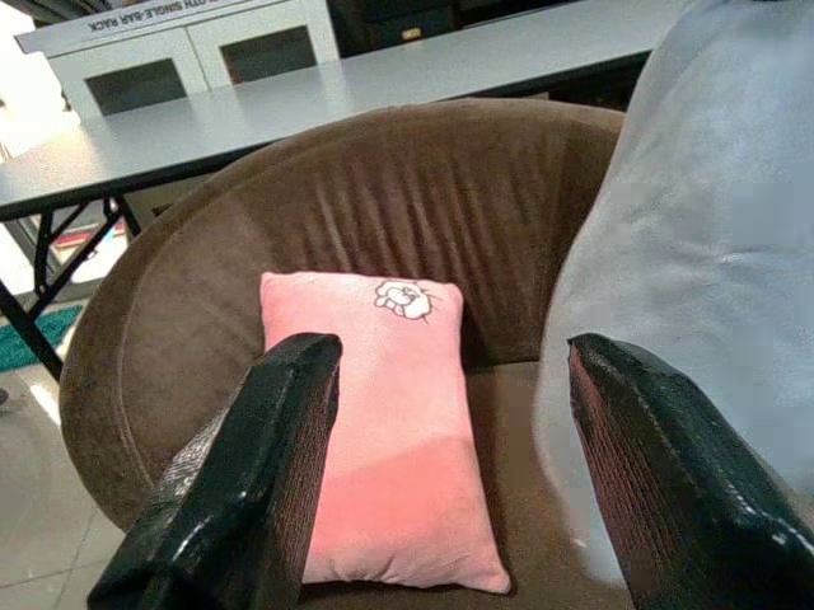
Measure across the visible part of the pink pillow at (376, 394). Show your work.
Physical size ≈ 36.1 cm
Edge pixels: (357, 276), (407, 584)
Size in pixels = √((407 − 357)² + (584 − 276)²) = 312 px
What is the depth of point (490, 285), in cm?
74.1
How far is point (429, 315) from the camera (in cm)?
63.4
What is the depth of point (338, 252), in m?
0.73
